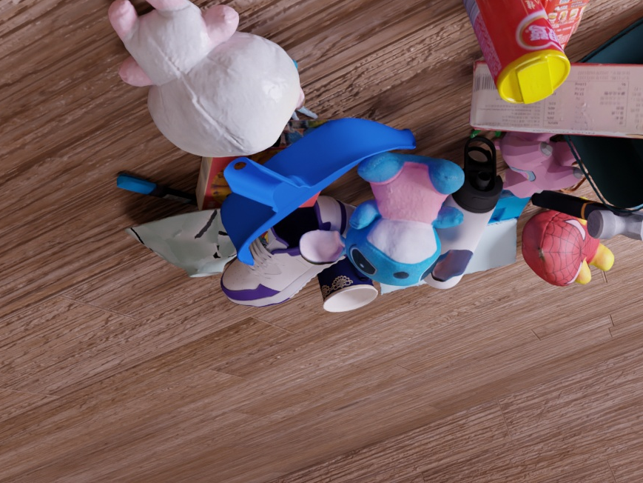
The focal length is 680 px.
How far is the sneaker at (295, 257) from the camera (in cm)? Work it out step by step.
Edge pixels: (233, 302), (353, 206)
Actual span across the view ≈ 21.1 cm
Span in pixels = √((353 − 233)² + (302 − 206)²) = 154 px
Distance from the camera = focal length × actual span / span in pixels = 680 × 21.1 / 154 = 93.2 cm
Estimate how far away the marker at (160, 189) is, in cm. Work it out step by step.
Edge pixels: (116, 178), (196, 202)
Actual span across the view ≈ 9.8 cm
Span in pixels = √((196 − 116)² + (202 − 178)²) = 84 px
Distance from the camera = focal length × actual span / span in pixels = 680 × 9.8 / 84 = 79.3 cm
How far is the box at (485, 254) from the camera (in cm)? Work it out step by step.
Edge pixels: (382, 293), (512, 194)
Actual span across the view ≈ 25.8 cm
Span in pixels = √((512 − 382)² + (293 − 194)²) = 163 px
Distance from the camera = focal length × actual span / span in pixels = 680 × 25.8 / 163 = 107.6 cm
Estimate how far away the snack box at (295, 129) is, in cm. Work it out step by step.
Edge pixels: (196, 194), (317, 194)
Actual span across the view ≈ 14.0 cm
Span in pixels = 317 − 196 = 121 px
Distance from the camera = focal length × actual span / span in pixels = 680 × 14.0 / 121 = 78.7 cm
